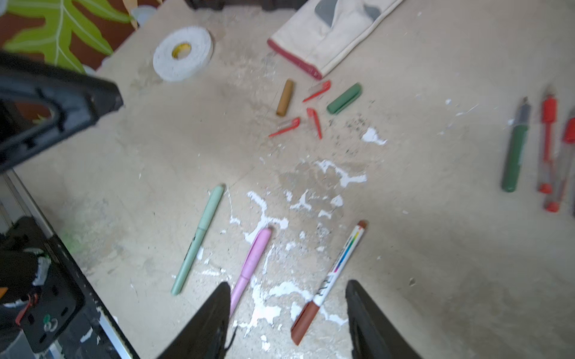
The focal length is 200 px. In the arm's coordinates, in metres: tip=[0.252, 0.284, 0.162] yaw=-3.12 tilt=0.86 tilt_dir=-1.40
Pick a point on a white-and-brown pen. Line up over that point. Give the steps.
White-and-brown pen: at (338, 264)
Going straight down, the gripper lands at: (309, 278)
Error right in the picture ~ 0.033 m
Error up in the picture ~ 0.014 m
Picture right, in the arm's axes = (cos(yaw), sin(yaw)) = (cos(-3.12), sin(-3.12)) = (-1.000, -0.022)
Picture up, in the arm's axes = (-sin(yaw), cos(yaw)) = (0.022, -1.000)
Move = error right * picture right + error up * picture up = 0.033 * (-1.000, -0.022) + 0.014 * (0.022, -1.000) = (-0.033, -0.015) m
New position = tip + move = (0.252, 0.284) + (-0.033, -0.015) = (0.219, 0.269) m
Distance to move = sqrt((-0.033)**2 + (-0.015)**2) = 0.036 m
Lined up before the move (within 0.02 m)? 0.036 >= 0.02, so no
